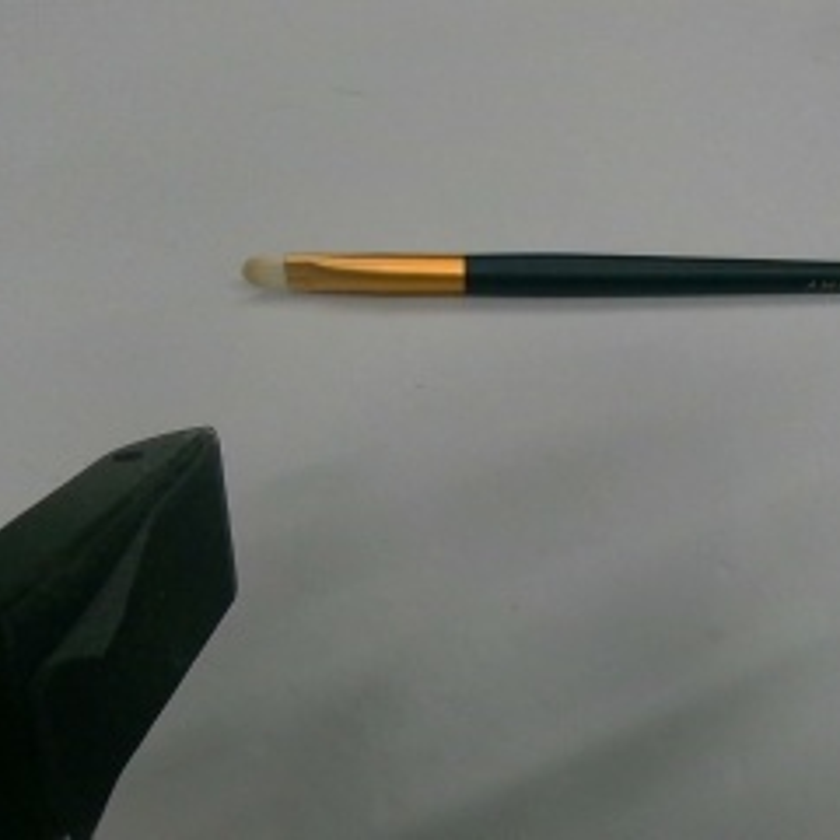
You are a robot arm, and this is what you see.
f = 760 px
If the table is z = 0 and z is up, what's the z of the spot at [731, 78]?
about 0 millimetres
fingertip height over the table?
about 20 millimetres
